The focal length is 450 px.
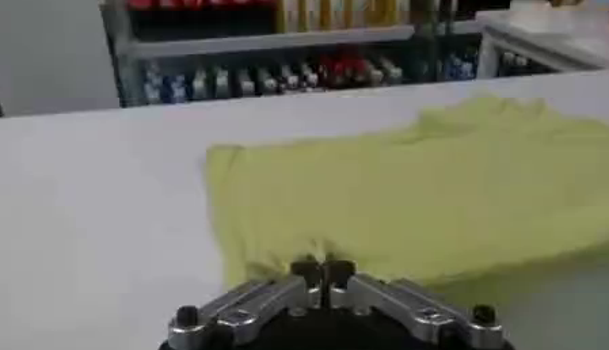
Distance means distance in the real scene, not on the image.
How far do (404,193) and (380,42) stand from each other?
50.72 inches

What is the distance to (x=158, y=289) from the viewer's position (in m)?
0.341

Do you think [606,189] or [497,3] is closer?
[606,189]

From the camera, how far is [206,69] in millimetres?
1470

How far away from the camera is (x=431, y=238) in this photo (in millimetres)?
388

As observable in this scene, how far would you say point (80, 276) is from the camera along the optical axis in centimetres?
35.3

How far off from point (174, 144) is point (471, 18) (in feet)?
3.931

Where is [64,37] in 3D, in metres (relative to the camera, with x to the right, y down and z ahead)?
(-0.937, -0.537, 1.696)

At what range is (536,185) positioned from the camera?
1.529 feet

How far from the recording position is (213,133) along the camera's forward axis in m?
0.584

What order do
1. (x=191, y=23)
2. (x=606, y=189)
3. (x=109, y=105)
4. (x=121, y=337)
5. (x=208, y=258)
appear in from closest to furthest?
1. (x=121, y=337)
2. (x=208, y=258)
3. (x=606, y=189)
4. (x=191, y=23)
5. (x=109, y=105)

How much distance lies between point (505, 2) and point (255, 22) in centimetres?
84.1

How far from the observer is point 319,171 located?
1.626ft

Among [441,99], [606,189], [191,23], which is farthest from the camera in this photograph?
[191,23]

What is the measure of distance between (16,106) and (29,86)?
0.108m

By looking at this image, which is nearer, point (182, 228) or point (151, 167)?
point (182, 228)

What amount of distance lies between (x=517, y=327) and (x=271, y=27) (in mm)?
1203

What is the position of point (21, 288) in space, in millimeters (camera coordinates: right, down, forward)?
(-219, 87, 342)

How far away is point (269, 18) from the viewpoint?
1357 millimetres

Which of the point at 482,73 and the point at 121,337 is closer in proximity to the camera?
the point at 121,337

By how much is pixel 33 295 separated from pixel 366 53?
1446 mm

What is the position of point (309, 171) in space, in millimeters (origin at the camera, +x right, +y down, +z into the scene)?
(5, -4, 496)

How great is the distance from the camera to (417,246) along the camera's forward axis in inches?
14.92
